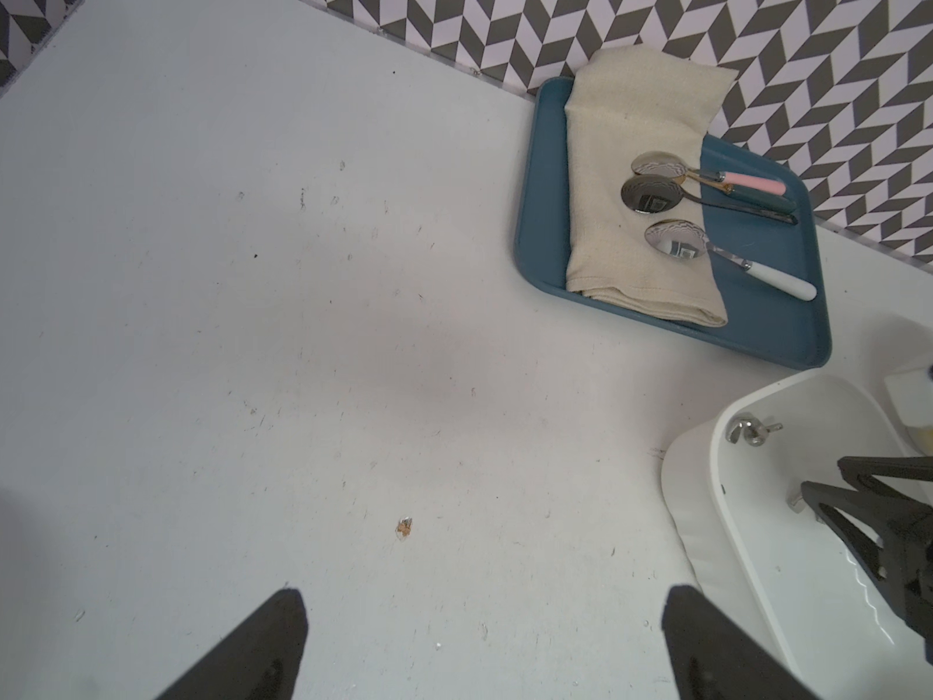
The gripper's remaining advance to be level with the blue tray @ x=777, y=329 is 282 mm.
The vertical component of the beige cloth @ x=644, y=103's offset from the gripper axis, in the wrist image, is 126 mm up.
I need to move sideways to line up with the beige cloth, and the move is 183 mm to the right.
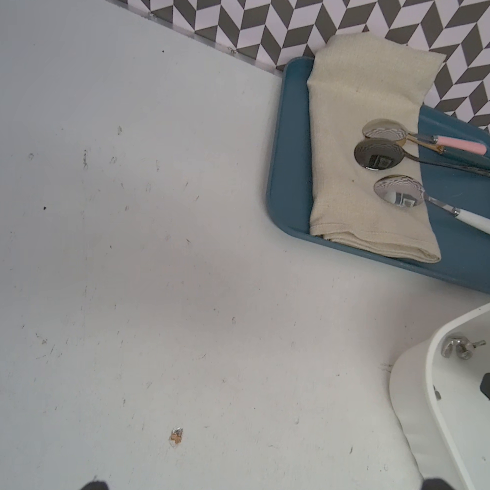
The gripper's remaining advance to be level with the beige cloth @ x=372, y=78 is 385 mm.
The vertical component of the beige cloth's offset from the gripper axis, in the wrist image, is 115 mm up.
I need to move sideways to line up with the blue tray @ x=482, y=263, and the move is 288 mm to the right.
